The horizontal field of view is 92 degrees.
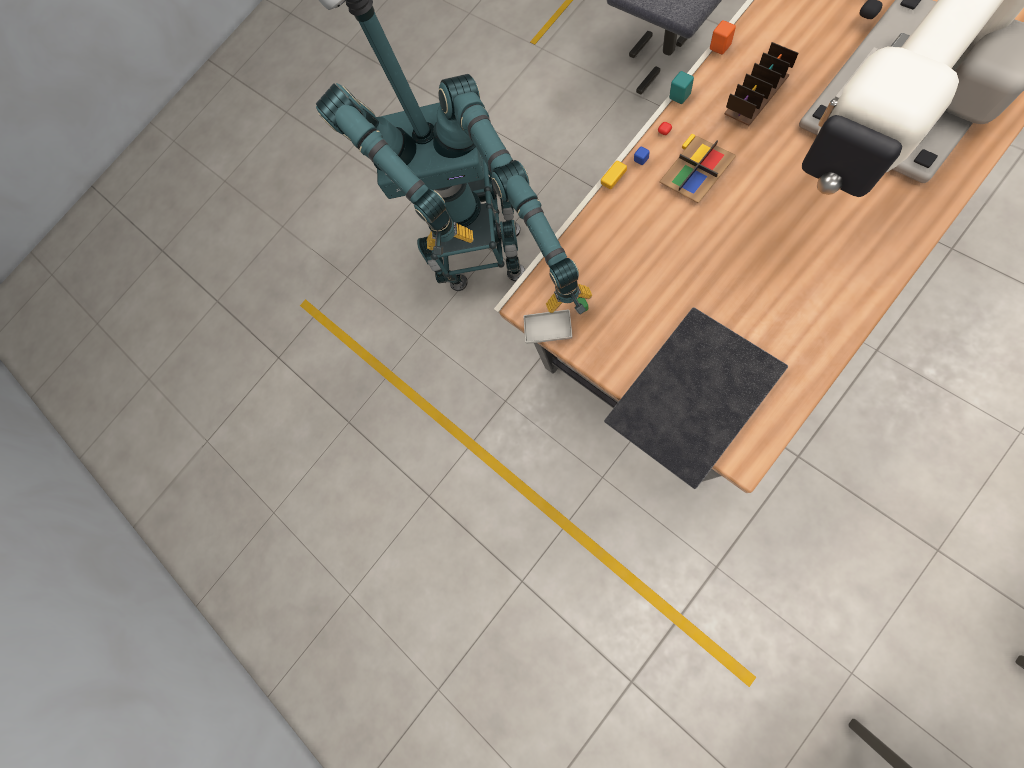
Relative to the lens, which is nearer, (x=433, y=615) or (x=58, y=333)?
(x=433, y=615)

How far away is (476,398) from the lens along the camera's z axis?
8.188 ft

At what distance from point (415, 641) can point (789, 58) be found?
2750mm

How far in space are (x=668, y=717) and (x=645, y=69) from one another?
3232mm

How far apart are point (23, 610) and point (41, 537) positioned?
0.46 meters

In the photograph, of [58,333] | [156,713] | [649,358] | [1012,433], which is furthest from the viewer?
[58,333]

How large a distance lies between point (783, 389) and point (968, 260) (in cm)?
152.8

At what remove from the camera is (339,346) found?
2720 millimetres

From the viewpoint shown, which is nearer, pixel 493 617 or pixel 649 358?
pixel 649 358

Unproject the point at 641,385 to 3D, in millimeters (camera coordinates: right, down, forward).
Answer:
(414, 5, 1572)

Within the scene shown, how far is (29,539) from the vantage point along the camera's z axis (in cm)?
217.3

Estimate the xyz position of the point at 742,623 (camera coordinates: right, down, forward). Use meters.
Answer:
(0.954, 0.992, 2.038)

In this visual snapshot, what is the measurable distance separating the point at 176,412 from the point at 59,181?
1.89 m

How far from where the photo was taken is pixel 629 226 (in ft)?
5.67

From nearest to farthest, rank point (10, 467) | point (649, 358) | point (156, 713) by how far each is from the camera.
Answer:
point (649, 358) < point (156, 713) < point (10, 467)

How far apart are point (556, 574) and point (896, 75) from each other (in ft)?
6.64

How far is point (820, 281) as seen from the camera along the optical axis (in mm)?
1559

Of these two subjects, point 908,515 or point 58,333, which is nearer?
point 908,515

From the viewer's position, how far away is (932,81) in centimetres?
109.9

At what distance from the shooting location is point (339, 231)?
2.91 meters

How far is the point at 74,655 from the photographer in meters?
1.87

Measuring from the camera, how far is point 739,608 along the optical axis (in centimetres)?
205.3

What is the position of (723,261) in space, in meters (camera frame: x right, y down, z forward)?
(0.702, -0.407, 1.634)
